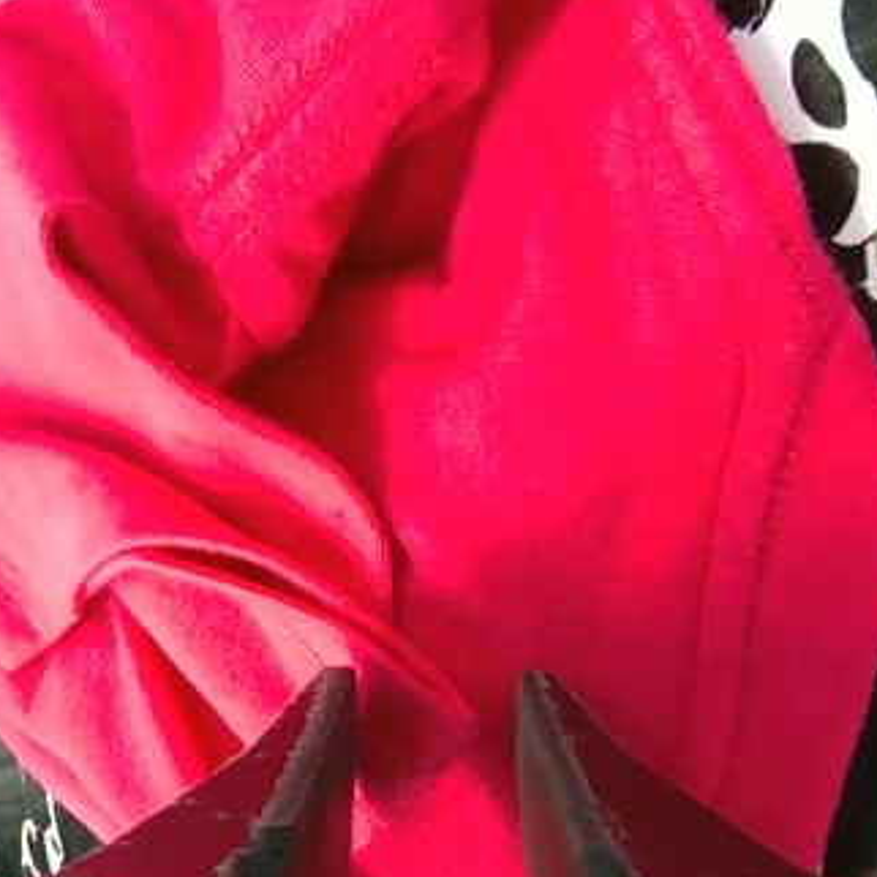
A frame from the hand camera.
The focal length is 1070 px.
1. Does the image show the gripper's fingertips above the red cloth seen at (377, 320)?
no
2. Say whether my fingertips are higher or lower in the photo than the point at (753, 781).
higher
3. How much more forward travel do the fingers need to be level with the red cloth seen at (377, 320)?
3 cm
